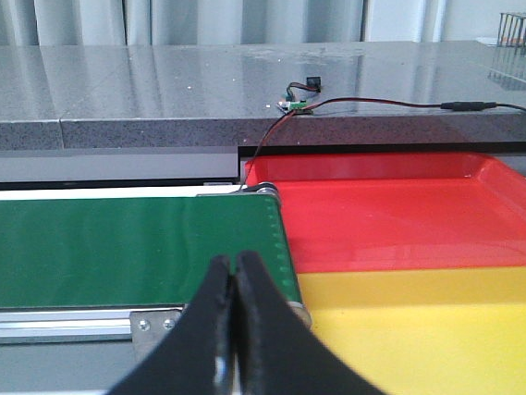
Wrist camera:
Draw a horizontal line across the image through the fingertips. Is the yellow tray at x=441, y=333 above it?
No.
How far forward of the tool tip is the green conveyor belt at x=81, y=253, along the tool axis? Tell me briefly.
20.2 centimeters more.
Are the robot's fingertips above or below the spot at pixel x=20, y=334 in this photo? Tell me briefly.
The robot's fingertips appear above the spot at pixel x=20, y=334 in the photo.
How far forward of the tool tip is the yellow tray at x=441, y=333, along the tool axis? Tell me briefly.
19.3 centimeters more.
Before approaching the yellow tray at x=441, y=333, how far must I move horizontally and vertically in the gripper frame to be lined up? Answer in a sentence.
The alignment correction needed for the yellow tray at x=441, y=333 in the tool frame is 16.1 centimeters to the right and 17.8 centimeters down.
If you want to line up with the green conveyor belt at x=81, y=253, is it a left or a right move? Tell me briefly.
Confirmed: left.
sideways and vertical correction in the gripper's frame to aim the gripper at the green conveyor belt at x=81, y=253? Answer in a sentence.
Move 11.7 centimeters to the left and 11.4 centimeters down.
